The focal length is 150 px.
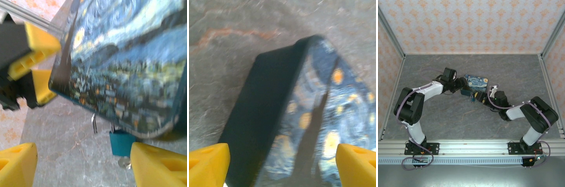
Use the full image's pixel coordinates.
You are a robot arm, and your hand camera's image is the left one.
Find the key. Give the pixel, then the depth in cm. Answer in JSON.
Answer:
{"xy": [125, 162], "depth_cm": 16.0}

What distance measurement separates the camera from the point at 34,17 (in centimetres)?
69.3

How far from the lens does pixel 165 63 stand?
0.065 m

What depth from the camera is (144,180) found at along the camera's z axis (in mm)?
76

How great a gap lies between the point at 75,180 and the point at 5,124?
1.719ft

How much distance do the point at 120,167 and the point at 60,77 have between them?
116 mm

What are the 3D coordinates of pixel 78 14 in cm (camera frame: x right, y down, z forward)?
(-1.7, -8.8, 16.6)

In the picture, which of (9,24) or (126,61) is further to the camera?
(9,24)

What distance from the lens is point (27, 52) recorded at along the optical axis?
137 mm

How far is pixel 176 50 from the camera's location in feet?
0.205

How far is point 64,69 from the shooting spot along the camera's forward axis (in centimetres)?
16.1

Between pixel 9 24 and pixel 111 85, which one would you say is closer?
pixel 111 85

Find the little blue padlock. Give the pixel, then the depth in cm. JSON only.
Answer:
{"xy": [120, 142], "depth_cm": 14.1}

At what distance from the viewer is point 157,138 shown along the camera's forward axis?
2.44 inches

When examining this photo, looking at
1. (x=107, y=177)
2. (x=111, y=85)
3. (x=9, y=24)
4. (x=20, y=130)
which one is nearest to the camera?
(x=111, y=85)

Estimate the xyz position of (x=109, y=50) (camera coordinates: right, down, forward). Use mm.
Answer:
(11, -28, 101)

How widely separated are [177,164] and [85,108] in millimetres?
62

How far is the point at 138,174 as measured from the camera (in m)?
0.084

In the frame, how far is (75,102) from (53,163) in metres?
0.226
